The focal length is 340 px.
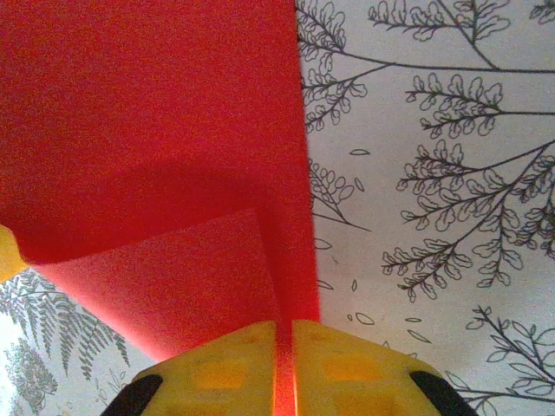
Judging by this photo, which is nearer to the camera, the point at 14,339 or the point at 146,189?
the point at 146,189

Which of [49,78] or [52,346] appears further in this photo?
[52,346]

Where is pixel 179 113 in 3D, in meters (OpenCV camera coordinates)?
(-0.030, -0.028, 0.100)

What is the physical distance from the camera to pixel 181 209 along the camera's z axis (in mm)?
105

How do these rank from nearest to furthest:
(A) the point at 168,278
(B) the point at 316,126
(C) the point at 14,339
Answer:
1. (B) the point at 316,126
2. (A) the point at 168,278
3. (C) the point at 14,339

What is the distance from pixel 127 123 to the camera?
10.7 centimetres

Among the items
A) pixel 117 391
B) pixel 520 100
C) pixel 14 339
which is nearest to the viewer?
pixel 520 100

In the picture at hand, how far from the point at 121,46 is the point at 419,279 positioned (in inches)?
4.29

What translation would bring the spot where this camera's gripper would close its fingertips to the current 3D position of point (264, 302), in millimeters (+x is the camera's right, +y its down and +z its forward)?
(-6, -7, 9)

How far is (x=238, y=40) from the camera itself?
9.0 centimetres

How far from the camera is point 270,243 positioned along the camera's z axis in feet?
0.323

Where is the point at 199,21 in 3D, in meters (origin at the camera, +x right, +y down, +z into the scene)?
(-0.022, -0.051, 0.092)

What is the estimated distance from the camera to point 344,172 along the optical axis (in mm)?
87

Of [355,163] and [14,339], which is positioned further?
[14,339]

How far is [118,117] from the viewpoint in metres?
0.108

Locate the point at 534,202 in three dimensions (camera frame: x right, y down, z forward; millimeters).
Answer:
(52, -1, 68)

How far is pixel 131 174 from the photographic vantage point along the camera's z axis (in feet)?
0.358

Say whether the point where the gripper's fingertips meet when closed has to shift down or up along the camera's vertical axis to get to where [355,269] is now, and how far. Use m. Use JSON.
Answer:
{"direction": "up", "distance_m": 0.019}

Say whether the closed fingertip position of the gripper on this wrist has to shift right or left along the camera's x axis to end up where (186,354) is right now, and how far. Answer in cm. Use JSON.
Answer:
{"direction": "left", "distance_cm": 2.1}

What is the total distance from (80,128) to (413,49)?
0.104 m

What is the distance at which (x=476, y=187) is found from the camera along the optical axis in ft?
0.240

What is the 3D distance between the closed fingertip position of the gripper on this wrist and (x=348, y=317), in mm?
19

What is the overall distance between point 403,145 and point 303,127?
26mm

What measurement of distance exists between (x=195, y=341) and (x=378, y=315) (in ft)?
0.202

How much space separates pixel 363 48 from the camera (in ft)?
0.260

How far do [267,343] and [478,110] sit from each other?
0.068m
